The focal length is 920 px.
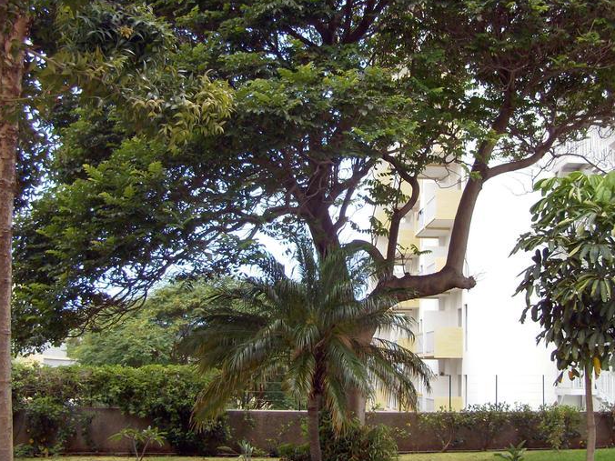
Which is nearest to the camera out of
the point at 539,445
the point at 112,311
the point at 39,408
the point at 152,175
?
the point at 152,175

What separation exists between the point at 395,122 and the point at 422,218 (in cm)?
2136

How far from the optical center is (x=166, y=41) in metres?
10.5

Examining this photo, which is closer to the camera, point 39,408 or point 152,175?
point 152,175

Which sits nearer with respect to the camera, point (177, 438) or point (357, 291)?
point (357, 291)

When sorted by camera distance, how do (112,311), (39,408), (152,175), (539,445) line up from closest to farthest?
(152,175) → (112,311) → (39,408) → (539,445)

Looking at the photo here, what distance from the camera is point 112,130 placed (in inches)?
611

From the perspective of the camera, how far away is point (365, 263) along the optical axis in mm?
15214

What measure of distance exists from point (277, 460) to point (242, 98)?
11024 mm

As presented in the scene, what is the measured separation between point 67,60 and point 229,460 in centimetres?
1366

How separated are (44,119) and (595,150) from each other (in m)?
21.6

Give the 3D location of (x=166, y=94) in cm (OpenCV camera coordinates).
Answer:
(-159, -154, 1037)

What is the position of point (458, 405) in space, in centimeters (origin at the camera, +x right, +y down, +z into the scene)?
(523, 605, 3185)

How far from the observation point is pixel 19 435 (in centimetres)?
1882

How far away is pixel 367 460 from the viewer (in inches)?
633

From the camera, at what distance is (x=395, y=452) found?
16.7 m

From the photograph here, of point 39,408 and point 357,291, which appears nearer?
point 357,291

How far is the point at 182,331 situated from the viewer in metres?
15.4

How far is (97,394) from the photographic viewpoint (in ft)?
73.6

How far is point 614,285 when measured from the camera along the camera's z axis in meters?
13.8

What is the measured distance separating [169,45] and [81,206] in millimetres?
4389

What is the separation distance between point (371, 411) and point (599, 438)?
636 centimetres

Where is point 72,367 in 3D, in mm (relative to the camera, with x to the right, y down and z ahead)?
(-5657, 3300, 22536)
